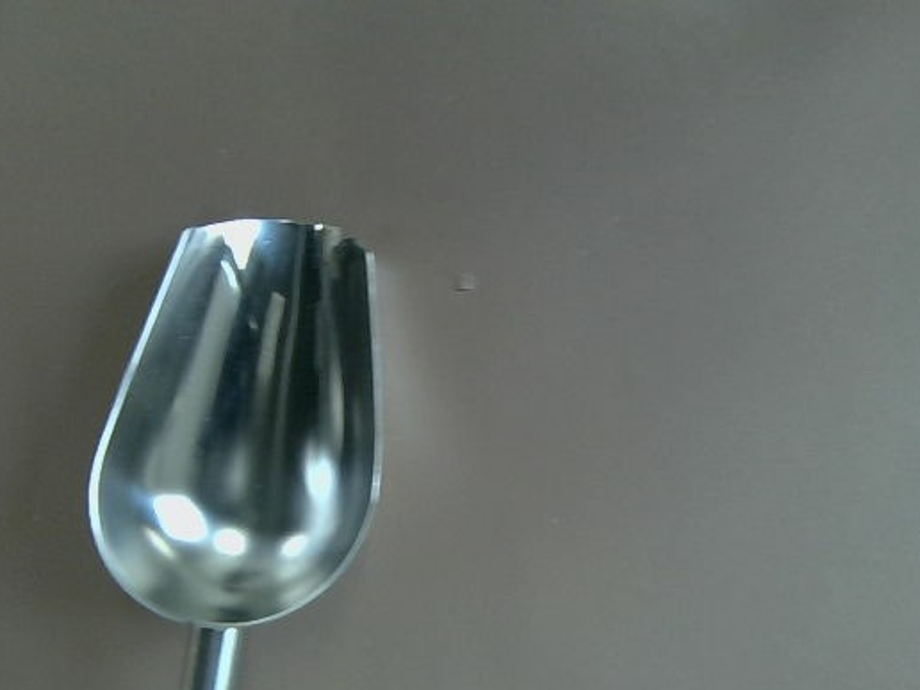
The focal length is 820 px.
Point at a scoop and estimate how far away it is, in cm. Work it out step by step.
Location: (234, 480)
Endpoints: (89, 482), (338, 575)
Size in pixels = √((338 - 89)² + (575 - 482)²) = 266 px
Actual size ≈ 9.7 cm
Depth = focal length × actual size / size in pixels = 820 × 9.7 / 266 = 29.9 cm
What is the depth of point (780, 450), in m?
0.307
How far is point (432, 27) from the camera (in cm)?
30.8
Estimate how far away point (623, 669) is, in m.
0.313
